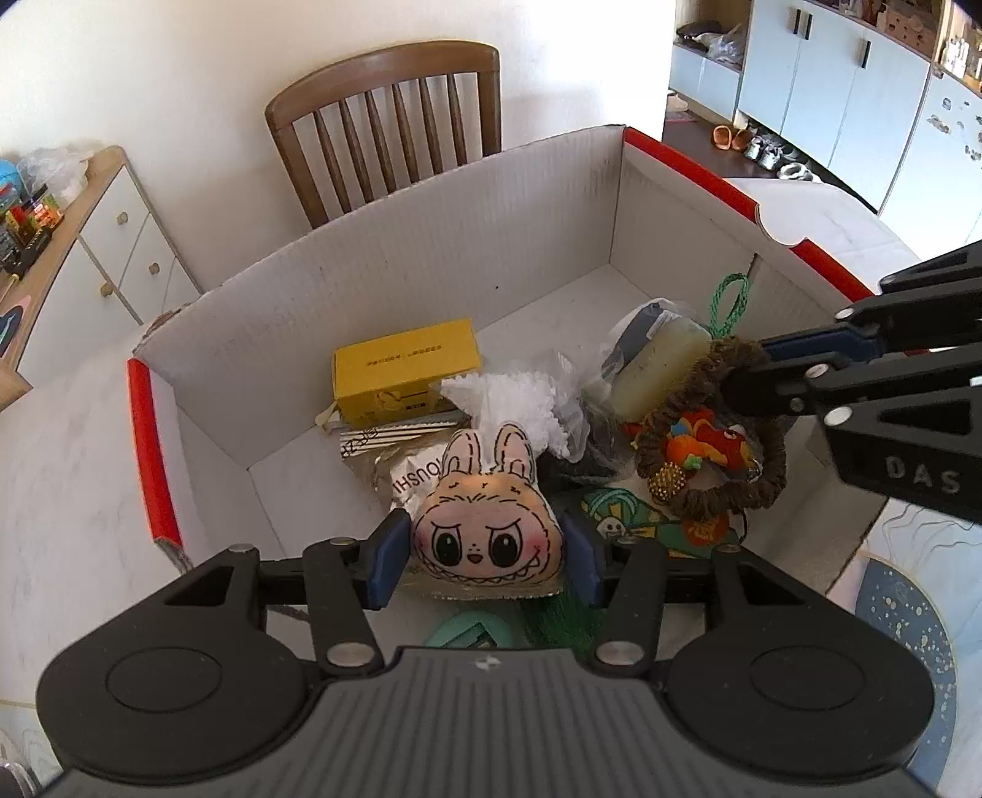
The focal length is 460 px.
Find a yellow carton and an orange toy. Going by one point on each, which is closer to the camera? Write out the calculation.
Yellow carton: at (405, 372), depth ≈ 20.6 cm
Orange toy: at (711, 449), depth ≈ 16.7 cm
Depths: 16.7 < 20.6
Closer: orange toy
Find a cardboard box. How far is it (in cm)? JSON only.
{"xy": [430, 246], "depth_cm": 21.3}
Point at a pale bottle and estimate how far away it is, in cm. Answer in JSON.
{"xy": [659, 360], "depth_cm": 18.0}
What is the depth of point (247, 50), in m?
0.58
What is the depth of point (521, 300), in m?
0.28
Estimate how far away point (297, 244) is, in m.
0.17
